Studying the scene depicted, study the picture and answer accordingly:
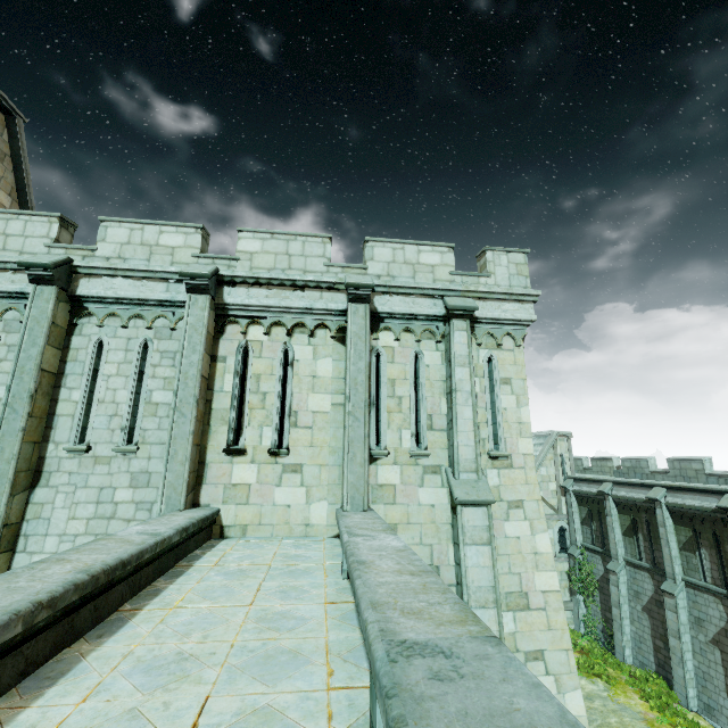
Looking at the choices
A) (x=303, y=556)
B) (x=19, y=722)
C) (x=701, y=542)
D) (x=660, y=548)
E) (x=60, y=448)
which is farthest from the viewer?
(x=660, y=548)

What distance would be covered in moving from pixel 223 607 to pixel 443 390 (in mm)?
6346

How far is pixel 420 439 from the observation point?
8711 millimetres

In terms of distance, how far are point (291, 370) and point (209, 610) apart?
525 cm

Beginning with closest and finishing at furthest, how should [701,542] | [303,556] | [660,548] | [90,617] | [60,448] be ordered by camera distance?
1. [90,617]
2. [303,556]
3. [60,448]
4. [701,542]
5. [660,548]

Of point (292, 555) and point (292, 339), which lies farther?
point (292, 339)

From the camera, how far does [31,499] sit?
7344 mm

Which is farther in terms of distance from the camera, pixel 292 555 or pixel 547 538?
pixel 547 538

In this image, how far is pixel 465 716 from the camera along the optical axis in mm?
1610

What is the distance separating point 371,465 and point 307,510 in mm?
1681

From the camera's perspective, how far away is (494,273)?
31.6 ft

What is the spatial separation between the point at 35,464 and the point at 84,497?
126cm

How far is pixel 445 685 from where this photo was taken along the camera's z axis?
183 centimetres

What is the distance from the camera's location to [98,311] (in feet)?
27.6

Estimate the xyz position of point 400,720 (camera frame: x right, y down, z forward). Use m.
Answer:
(0.16, 1.55, 1.58)

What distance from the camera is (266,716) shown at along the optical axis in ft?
7.95

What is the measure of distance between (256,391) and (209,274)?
278 cm

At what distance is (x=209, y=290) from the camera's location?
8.19 metres

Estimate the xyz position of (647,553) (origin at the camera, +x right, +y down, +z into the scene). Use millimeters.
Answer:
(15996, 10675, 20516)

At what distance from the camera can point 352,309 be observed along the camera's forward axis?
28.1 ft

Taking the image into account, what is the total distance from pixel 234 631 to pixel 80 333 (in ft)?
25.4

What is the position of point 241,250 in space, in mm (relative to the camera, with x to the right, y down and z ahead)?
(-3021, -2796, 8992)

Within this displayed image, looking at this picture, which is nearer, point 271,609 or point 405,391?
point 271,609
